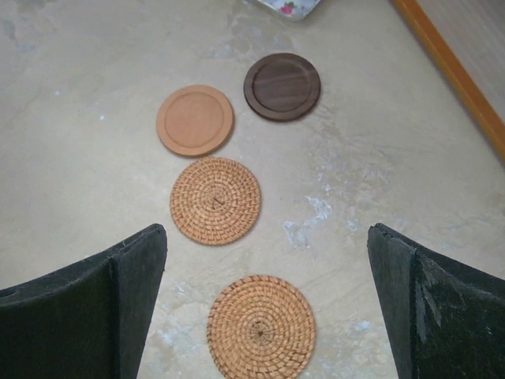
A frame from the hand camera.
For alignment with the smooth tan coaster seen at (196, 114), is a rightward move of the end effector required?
Nope.

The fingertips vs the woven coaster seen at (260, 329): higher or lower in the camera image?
The fingertips are higher in the camera image.

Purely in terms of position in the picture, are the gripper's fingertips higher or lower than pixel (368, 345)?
The gripper's fingertips are higher in the picture.

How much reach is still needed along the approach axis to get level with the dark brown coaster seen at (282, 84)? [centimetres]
Only counting the approach direction, the dark brown coaster seen at (282, 84) is forward of the fingertip plane by 27.0cm.

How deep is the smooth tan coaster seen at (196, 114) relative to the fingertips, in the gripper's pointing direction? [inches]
In the gripper's forward direction, the gap from the tips to the smooth tan coaster seen at (196, 114) measures 9.5in.

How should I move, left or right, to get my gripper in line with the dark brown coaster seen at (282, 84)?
Compared with the jaws, the dark brown coaster seen at (282, 84) is off to the right.

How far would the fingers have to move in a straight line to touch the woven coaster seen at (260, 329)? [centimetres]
The straight-line distance between the gripper tips and the woven coaster seen at (260, 329) is 22.3cm.

